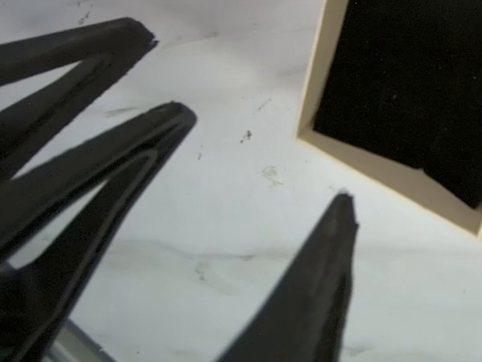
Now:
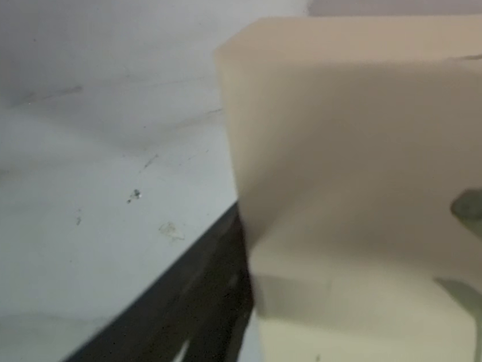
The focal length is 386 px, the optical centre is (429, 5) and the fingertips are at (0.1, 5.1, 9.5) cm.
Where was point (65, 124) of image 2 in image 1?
[202, 67]
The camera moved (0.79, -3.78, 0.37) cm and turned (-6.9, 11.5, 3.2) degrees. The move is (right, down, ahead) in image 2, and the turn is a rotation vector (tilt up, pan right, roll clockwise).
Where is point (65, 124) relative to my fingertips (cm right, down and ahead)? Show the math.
Match in image 1: (202, 67)
Lens distortion: small
With the camera's turn undone = (202, 67) rotated by (6.9, -11.5, -3.2) degrees = (90, 42)
Parallax in y = 42 - 124 = -82 px
Pixels from centre = 42 - 5 = 37 px
Depth = (focal length · move down - pixels from centre · move ahead) / parallax = (386 · (-3.78) - 37 · 0.37) / (-82) = (-1459.08 - 13.69) / (-82) = -1472.77 / (-82) = 18.0 cm
Right of the camera ≈ -17.0 cm
Down from the camera ≈ 5.2 cm
From the fingertips = (right, down, depth) - fingertips = (-17.0, 5.2, 18.0) - (0.1, 5.1, 9.5) = (-17.1, 0.1, 8.5) cm
Is that point where the fingertips would close? no
